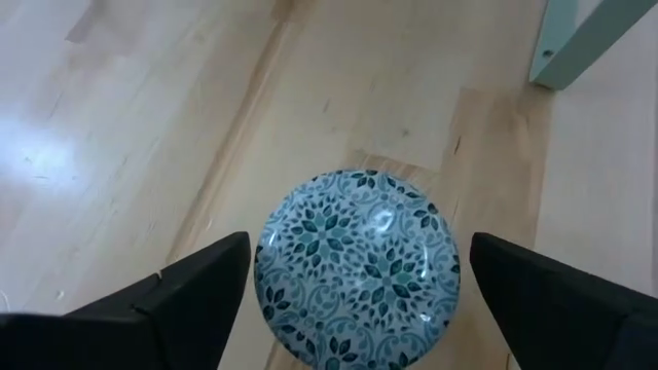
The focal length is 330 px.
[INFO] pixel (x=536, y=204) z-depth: 6 inches
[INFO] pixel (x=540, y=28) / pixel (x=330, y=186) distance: 6 inches
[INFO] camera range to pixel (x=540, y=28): 7 inches
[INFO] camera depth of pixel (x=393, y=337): 4 inches
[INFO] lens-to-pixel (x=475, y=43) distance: 7 inches
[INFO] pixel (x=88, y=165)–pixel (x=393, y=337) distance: 6 inches
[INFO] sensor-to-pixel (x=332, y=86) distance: 7 inches
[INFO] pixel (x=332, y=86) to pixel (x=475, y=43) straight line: 3 inches
